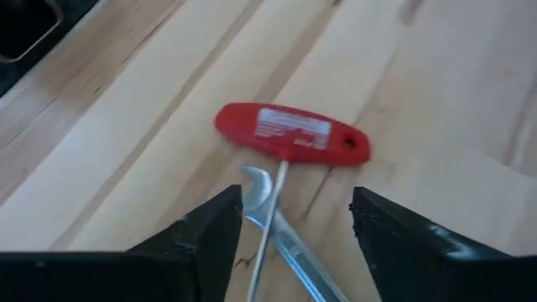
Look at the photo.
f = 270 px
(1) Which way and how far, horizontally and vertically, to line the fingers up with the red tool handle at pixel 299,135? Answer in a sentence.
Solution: 0.003 meters to the right and 0.018 meters up should do it.
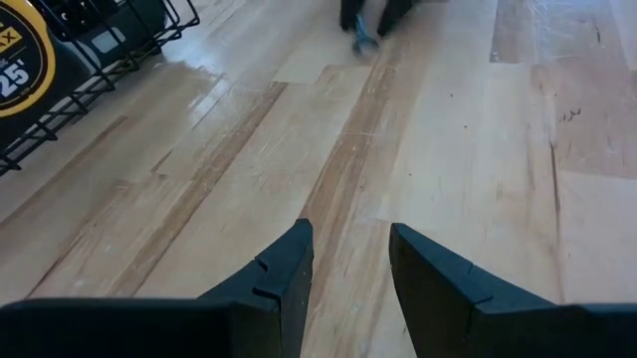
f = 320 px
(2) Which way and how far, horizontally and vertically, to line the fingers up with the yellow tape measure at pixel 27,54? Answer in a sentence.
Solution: 0.170 meters to the left and 0.062 meters up should do it.
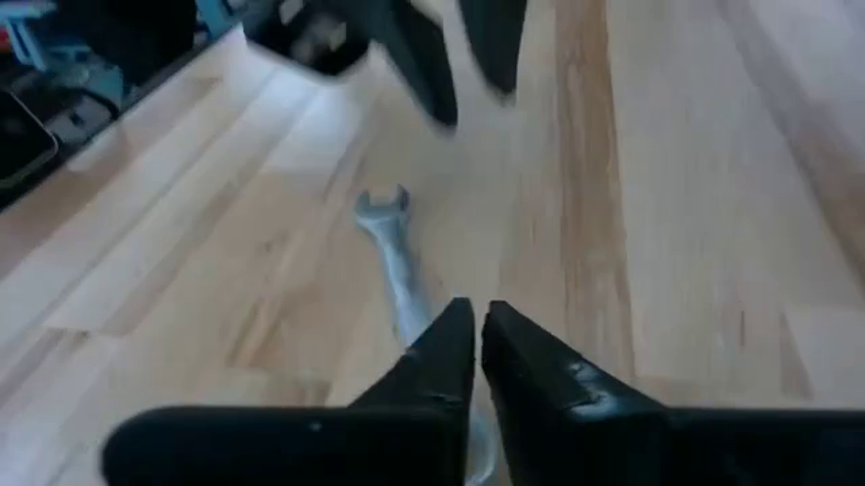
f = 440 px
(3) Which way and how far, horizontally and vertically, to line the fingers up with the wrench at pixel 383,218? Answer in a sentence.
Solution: 0.034 meters to the left and 0.001 meters up should do it.
